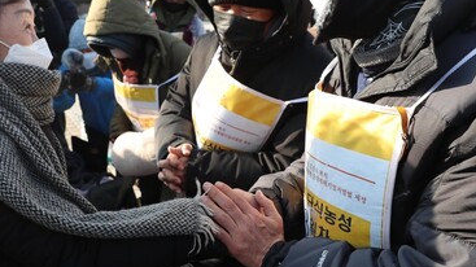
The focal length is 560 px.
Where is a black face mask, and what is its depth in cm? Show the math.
Position in the image: (239, 30)
Endpoints: (213, 20), (263, 38)
Apparent size = sqrt((263 - 213)**2 + (38 - 20)**2) = 53 px
Physical size ~ 13.2 cm
Distance from the camera = focal length * physical size / apparent size = 560 * 13.2 / 53 = 139.5 cm
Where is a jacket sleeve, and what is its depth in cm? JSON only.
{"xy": [56, 245], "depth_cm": 89.5}
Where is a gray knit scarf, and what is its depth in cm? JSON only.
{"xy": [44, 192], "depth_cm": 92.3}
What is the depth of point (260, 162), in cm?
136.4
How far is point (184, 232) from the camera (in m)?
0.956
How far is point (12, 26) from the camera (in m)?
1.016
